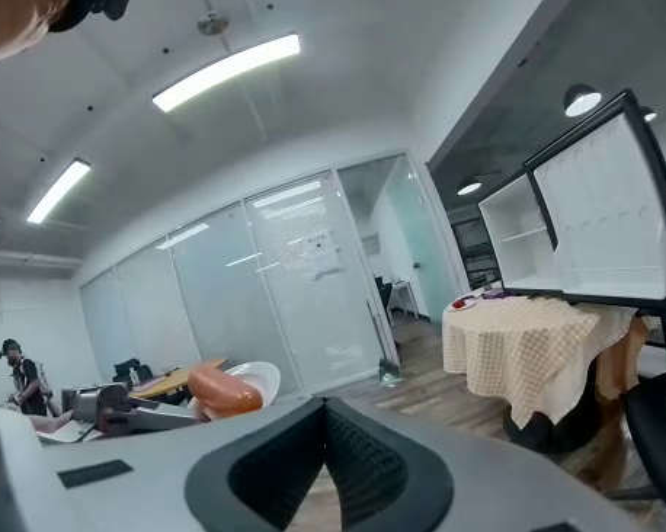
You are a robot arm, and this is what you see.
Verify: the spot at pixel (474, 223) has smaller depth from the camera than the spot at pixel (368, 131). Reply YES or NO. NO
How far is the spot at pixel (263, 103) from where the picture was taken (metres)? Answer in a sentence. The depth at the spot at pixel (263, 103) is 2.37 m.
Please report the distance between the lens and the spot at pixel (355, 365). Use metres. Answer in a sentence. From the lens, the spot at pixel (355, 365) is about 2.13 m away.
